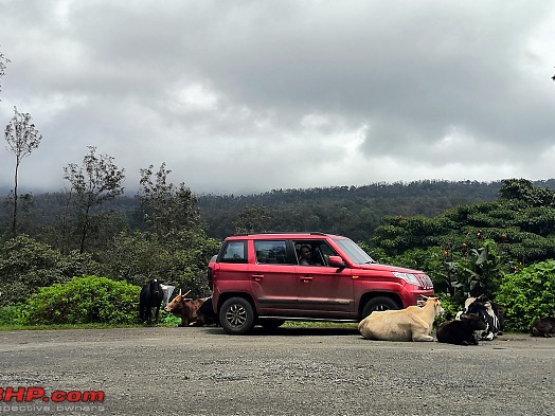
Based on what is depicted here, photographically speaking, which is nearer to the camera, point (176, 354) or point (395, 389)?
point (395, 389)

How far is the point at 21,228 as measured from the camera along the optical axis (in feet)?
184

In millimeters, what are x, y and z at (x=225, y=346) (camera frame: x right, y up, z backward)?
(-756, -2022, -8887)

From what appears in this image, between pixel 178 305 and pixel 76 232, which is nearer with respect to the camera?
pixel 178 305

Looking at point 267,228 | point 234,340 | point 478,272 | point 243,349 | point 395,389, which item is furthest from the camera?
point 267,228

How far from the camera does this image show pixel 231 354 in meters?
7.98

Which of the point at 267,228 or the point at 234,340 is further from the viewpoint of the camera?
the point at 267,228

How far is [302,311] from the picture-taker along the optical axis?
423 inches

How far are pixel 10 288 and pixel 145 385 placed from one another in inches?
772

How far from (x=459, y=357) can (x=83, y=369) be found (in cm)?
448

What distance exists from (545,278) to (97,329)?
937cm

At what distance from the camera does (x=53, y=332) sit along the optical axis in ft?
41.3

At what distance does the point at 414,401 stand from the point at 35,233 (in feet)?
171

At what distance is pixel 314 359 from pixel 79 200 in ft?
117

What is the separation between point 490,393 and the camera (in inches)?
207

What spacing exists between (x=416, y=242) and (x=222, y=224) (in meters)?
32.0

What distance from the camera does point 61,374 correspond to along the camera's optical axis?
6676 millimetres

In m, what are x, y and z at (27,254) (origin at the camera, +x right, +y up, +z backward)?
(-10.06, -1.88, -25.32)

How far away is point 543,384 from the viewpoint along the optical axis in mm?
5579

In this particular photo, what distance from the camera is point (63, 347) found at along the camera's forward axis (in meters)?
9.37

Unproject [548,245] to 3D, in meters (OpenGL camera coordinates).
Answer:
(14.69, -2.02, -31.69)

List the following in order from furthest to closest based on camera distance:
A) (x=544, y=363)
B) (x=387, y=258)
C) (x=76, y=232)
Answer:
(x=76, y=232) → (x=387, y=258) → (x=544, y=363)

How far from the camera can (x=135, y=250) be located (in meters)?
28.9
